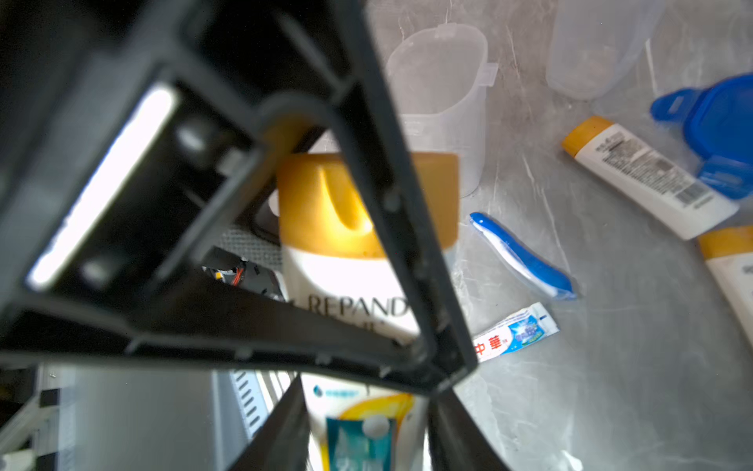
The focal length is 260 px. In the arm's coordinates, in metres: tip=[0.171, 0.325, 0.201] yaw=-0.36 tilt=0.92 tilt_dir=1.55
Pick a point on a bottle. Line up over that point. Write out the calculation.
Bottle: at (647, 169)
Going straight down, the gripper lands at: (369, 380)
Offset right in the picture ≈ 0.178 m
Offset up in the picture ≈ 0.137 m
Picture right, in the arm's axes = (cos(yaw), sin(yaw)) = (cos(-0.36), sin(-0.36)) = (0.936, -0.352)
Picture up, in the arm's axes = (-sin(yaw), cos(yaw)) = (0.352, 0.936)
Move = offset right * picture right + offset up * picture up = 0.178 * (0.936, -0.352) + 0.137 * (0.352, 0.936) = (0.215, 0.066) m
Goal = tip + move = (0.171, 0.325) + (0.215, 0.066) = (0.386, 0.391) m
Distance to move = sqrt(0.215^2 + 0.066^2) = 0.225 m
Already lined up (within 0.02 m)? 0.225 >= 0.02, so no
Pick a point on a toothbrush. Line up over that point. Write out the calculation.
Toothbrush: at (545, 277)
Going straight down, the gripper lands at: (369, 380)
Offset right in the picture ≈ 0.092 m
Offset up in the picture ≈ 0.063 m
Picture right, in the arm's axes = (cos(yaw), sin(yaw)) = (cos(-0.36), sin(-0.36)) = (0.936, -0.352)
Picture up, in the arm's axes = (-sin(yaw), cos(yaw)) = (0.352, 0.936)
Move = offset right * picture right + offset up * picture up = 0.092 * (0.936, -0.352) + 0.063 * (0.352, 0.936) = (0.108, 0.027) m
Goal = tip + move = (0.171, 0.325) + (0.108, 0.027) = (0.279, 0.352) m
Distance to move = sqrt(0.108^2 + 0.027^2) = 0.111 m
Already lined up (within 0.02 m)? 0.111 >= 0.02, so no
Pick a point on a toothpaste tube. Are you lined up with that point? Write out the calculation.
Toothpaste tube: at (526, 326)
Going straight down, the gripper lands at: (369, 380)
Offset right in the picture ≈ 0.071 m
Offset up in the picture ≈ 0.026 m
Picture right, in the arm's axes = (cos(yaw), sin(yaw)) = (cos(-0.36), sin(-0.36)) = (0.936, -0.352)
Picture up, in the arm's axes = (-sin(yaw), cos(yaw)) = (0.352, 0.936)
Move = offset right * picture right + offset up * picture up = 0.071 * (0.936, -0.352) + 0.026 * (0.352, 0.936) = (0.076, -0.001) m
Goal = tip + move = (0.171, 0.325) + (0.076, -0.001) = (0.247, 0.324) m
Distance to move = sqrt(0.076^2 + (-0.001)^2) = 0.076 m
Lined up (within 0.02 m)? 0.076 >= 0.02, so no
